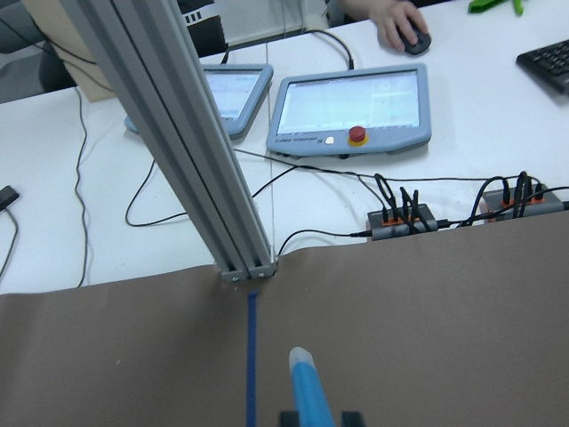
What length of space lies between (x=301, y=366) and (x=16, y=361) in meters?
0.469

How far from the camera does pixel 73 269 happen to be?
728 millimetres

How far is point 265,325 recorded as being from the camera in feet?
1.570

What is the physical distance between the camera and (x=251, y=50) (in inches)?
41.21

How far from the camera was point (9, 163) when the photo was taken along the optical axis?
96.6cm

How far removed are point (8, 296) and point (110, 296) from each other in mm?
156

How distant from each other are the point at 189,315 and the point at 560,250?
1.444 ft

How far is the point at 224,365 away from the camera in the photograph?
18.07 inches

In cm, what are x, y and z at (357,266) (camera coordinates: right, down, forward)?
(8.9, 6.6, 50.1)

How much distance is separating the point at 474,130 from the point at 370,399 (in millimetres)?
537

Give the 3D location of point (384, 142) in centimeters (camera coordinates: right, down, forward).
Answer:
(17.4, -12.1, 71.6)

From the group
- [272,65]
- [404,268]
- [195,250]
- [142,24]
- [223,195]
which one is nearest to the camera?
[142,24]

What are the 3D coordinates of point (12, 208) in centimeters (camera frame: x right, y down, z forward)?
(-57.5, -0.7, 86.3)

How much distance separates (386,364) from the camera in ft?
1.400

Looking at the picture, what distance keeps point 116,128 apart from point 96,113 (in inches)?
3.94

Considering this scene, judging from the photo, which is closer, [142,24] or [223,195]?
[142,24]

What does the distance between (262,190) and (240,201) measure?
351 millimetres

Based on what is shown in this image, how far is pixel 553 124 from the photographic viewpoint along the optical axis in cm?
71.2

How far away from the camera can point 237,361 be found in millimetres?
459

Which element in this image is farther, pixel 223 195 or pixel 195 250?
pixel 195 250

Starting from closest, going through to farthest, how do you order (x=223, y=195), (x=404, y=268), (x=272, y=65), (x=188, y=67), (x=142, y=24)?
(x=142, y=24) → (x=188, y=67) → (x=223, y=195) → (x=404, y=268) → (x=272, y=65)

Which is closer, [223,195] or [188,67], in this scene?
[188,67]

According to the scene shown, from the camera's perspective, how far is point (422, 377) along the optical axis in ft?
1.353
